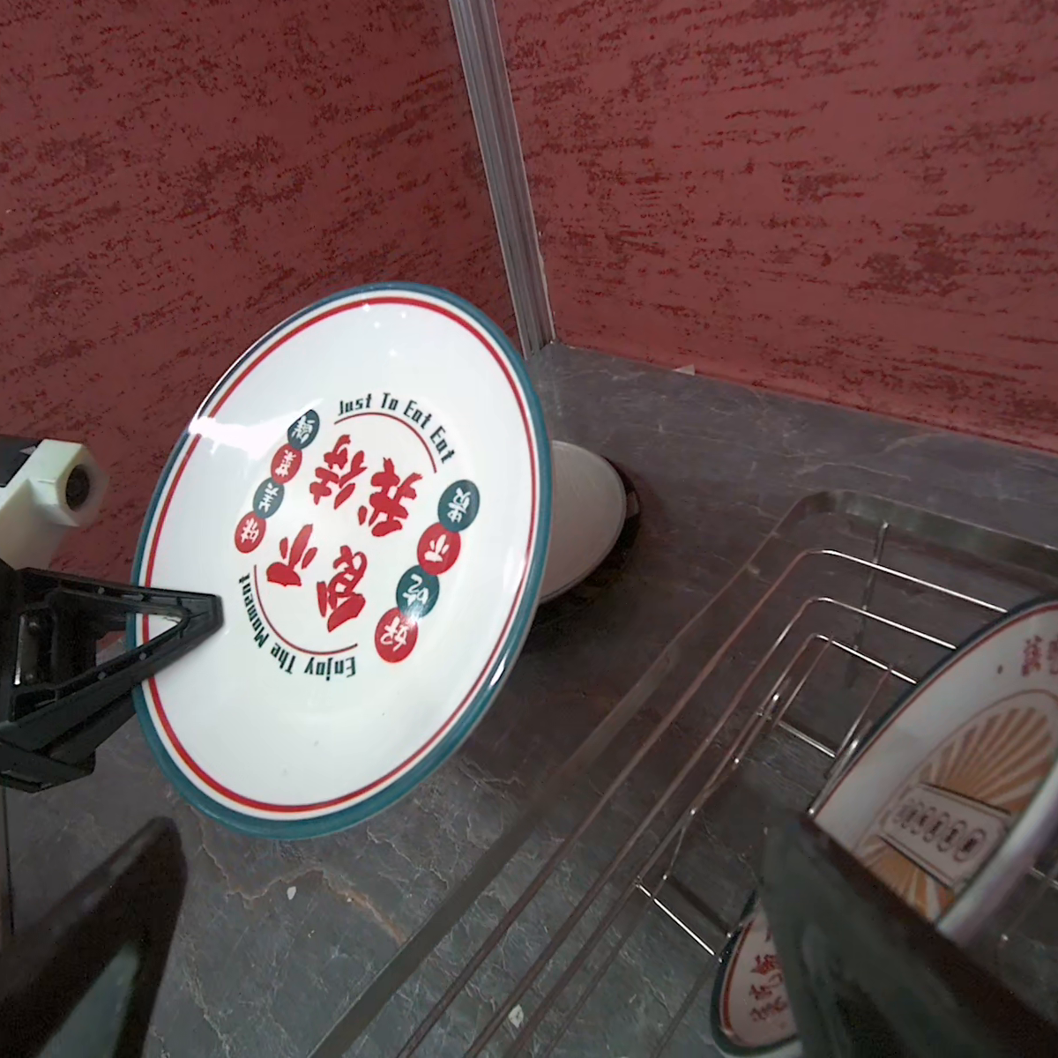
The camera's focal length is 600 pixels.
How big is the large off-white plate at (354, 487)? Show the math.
Physical size ≈ 19.3 cm
Edges: (276, 836), (403, 286)
Size in the image = √((403 − 276)² + (836 − 286)²) = 564 px
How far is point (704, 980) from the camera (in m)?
0.262
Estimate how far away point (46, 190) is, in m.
0.477
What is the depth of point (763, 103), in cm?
47.4
